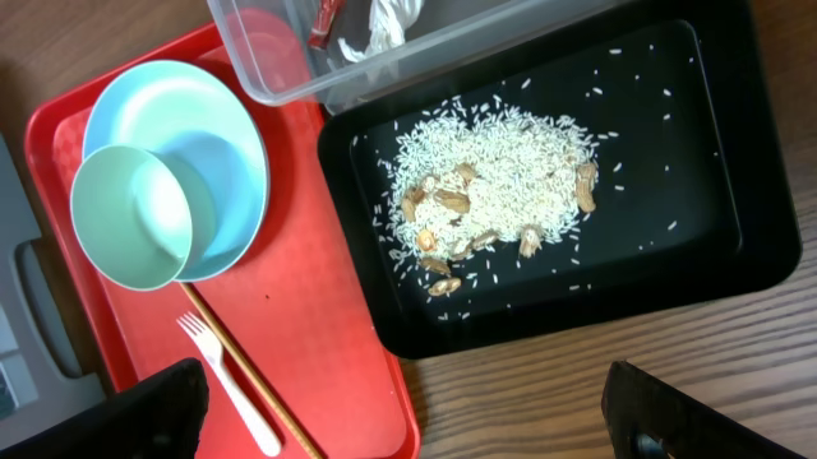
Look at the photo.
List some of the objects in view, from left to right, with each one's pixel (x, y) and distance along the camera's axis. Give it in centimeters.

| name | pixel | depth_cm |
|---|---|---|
| light green cup | [130, 216] | 37.4 |
| light blue bowl | [178, 111] | 35.5 |
| white plastic fork | [208, 343] | 38.5 |
| wooden chopstick | [248, 369] | 38.2 |
| clear plastic container | [266, 41] | 25.9 |
| red tray | [295, 304] | 36.4 |
| brown peanut | [427, 242] | 32.4 |
| brown peanut | [432, 264] | 32.3 |
| brown peanut | [442, 287] | 32.8 |
| brown peanut | [456, 202] | 30.8 |
| brown peanut | [466, 171] | 30.5 |
| brown peanut | [489, 237] | 31.3 |
| white rice pile | [517, 170] | 30.0 |
| brown peanut | [530, 244] | 30.6 |
| brown peanut | [585, 182] | 28.8 |
| black tray | [692, 195] | 28.0 |

